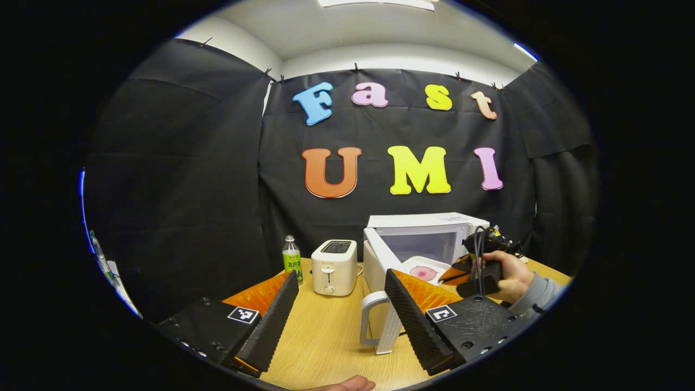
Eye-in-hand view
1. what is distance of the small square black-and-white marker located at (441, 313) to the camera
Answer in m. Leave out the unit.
0.063
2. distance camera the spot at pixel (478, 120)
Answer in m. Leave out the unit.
0.803
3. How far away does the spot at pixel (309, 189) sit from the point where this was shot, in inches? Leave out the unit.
36.9
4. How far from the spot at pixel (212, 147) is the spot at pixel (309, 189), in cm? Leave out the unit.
60.3
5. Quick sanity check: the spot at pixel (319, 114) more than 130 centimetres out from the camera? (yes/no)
No
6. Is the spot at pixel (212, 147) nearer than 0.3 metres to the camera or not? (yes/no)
No
